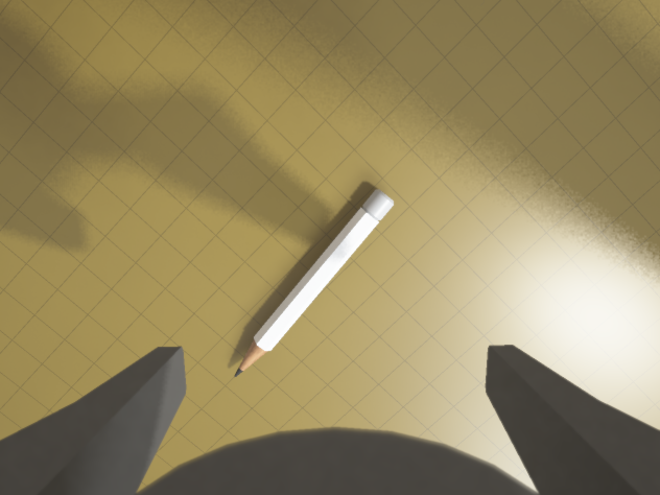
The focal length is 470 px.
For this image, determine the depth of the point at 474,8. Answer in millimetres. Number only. 172
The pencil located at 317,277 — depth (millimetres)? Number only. 185
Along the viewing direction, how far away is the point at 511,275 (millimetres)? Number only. 194
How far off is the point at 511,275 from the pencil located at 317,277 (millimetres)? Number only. 80
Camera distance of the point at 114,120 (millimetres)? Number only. 179
